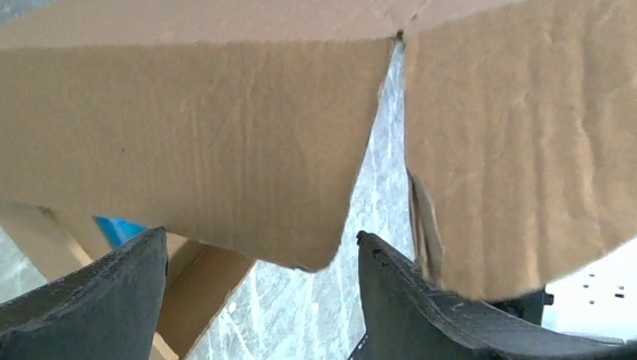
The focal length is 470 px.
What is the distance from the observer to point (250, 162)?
0.127m

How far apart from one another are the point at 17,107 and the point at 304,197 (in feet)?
0.376

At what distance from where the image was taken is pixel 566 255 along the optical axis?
0.303 feet

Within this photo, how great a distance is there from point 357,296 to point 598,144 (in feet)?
1.436

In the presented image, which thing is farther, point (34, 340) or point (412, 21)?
point (412, 21)

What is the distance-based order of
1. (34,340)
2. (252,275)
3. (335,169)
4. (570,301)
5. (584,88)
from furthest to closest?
(570,301) → (252,275) → (335,169) → (584,88) → (34,340)

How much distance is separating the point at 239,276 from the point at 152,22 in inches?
7.18

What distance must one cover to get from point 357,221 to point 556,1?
0.441 m

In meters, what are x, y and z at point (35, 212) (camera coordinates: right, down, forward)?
(-0.131, 0.015, 0.206)

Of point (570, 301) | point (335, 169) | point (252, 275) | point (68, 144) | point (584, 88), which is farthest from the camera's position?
point (570, 301)

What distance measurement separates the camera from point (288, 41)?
0.362 feet

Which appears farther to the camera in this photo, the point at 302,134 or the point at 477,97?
the point at 302,134

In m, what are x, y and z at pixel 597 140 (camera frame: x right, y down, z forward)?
(0.051, -0.007, 0.089)

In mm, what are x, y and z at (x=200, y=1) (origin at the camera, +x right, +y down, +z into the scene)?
(-41, -62, 161)

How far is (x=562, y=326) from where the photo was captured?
0.504m

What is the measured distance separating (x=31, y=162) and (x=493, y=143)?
15.9 centimetres

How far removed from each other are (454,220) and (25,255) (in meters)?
0.239

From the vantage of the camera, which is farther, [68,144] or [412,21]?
[68,144]

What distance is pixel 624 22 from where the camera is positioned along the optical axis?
0.289 feet

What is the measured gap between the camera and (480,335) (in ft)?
0.240

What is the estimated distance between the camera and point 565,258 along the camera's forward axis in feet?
0.303

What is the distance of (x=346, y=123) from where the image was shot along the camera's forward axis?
0.365 feet

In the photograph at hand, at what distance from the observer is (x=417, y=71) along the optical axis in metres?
0.098
